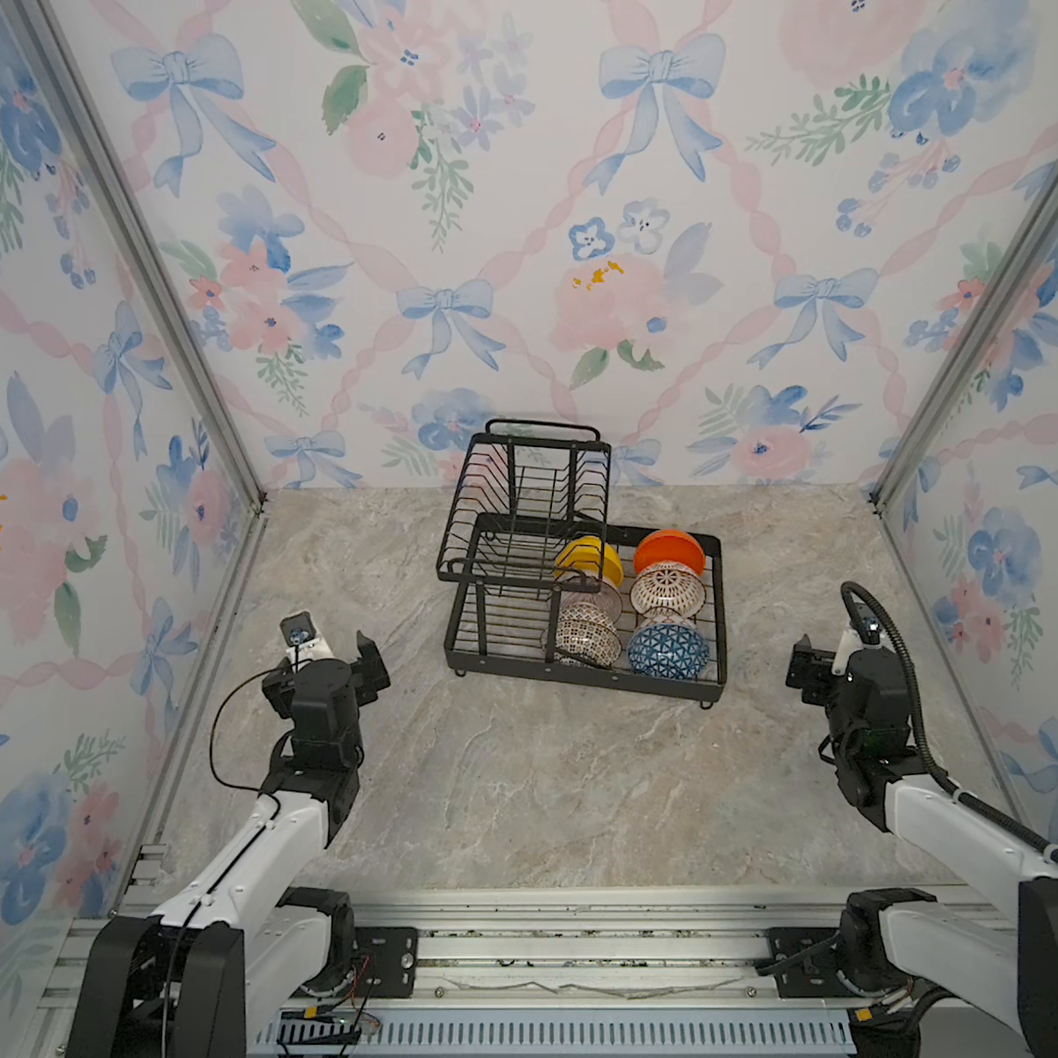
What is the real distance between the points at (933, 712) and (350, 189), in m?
1.085
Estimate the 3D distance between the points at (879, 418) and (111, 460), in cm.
118.5
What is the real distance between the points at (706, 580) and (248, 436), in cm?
83.3
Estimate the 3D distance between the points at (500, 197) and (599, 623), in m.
0.587
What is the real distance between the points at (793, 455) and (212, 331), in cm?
100.4
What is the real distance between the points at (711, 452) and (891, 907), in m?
0.778
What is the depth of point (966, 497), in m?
1.045
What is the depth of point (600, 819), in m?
0.860
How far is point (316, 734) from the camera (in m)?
0.651
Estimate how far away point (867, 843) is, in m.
0.845
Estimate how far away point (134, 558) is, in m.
0.896
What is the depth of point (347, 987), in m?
0.731
